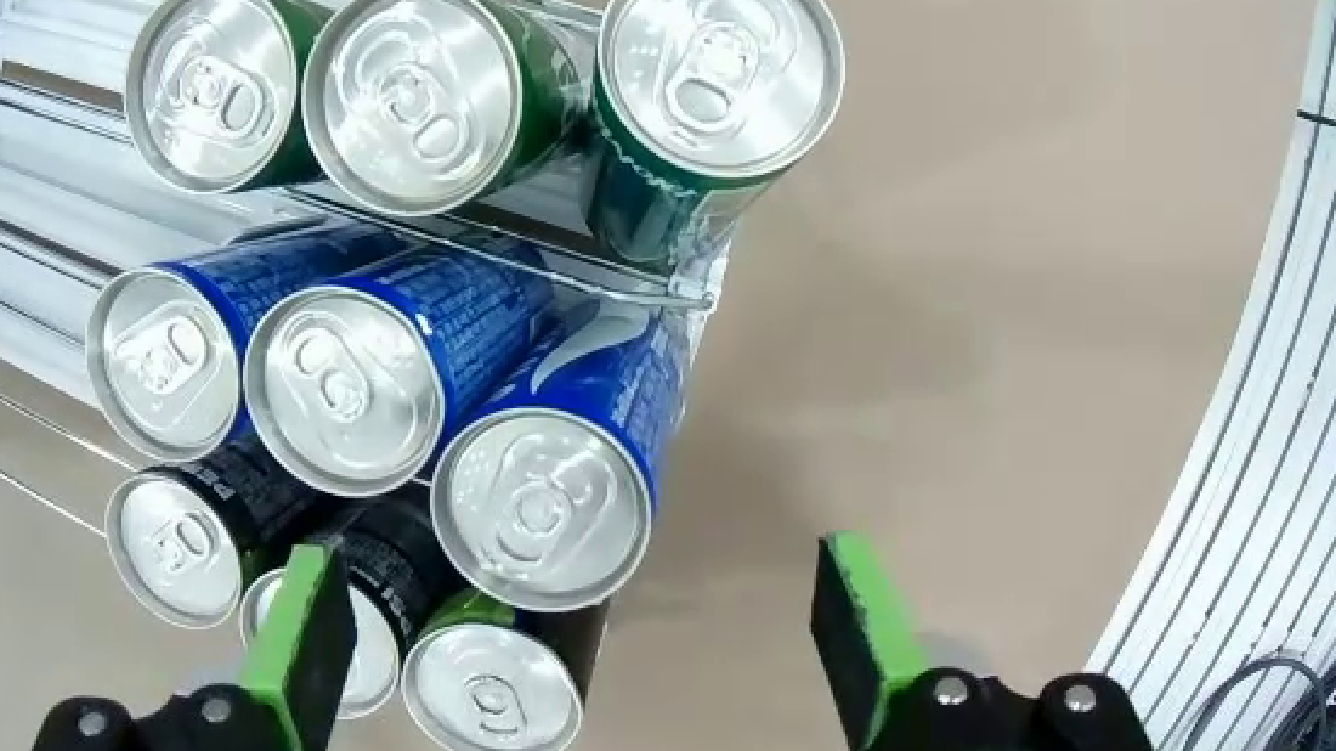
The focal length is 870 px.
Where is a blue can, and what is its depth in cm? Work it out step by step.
Pixel: (545, 482)
Endpoints: (464, 426), (657, 476)
Span in pixels = √((657 - 464)² + (476 - 426)²) = 199 px
Physical span ≈ 4.5 cm
Distance = focal length · physical span / span in pixels = 870 · 4.5 / 199 = 19.7 cm
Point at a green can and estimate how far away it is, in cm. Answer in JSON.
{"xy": [210, 93], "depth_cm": 19.6}
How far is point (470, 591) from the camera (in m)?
0.241
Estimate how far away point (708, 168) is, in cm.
17.1
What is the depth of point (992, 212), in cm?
30.4
